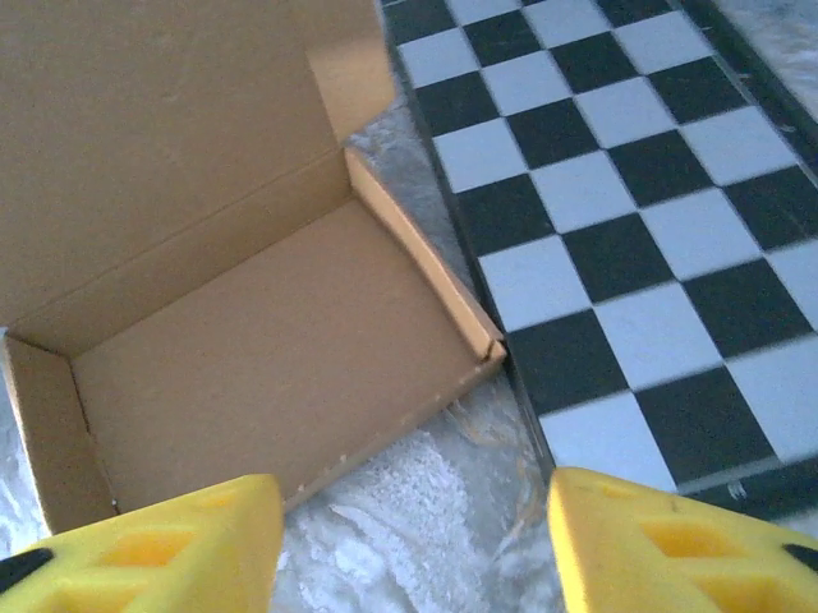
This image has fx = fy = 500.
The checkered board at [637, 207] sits 19.8 centimeters from the gripper's fingertips.
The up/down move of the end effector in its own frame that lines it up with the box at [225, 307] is 4.9 centimeters down.
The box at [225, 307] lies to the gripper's left.
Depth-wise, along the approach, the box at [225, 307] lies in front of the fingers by 18.8 centimeters.
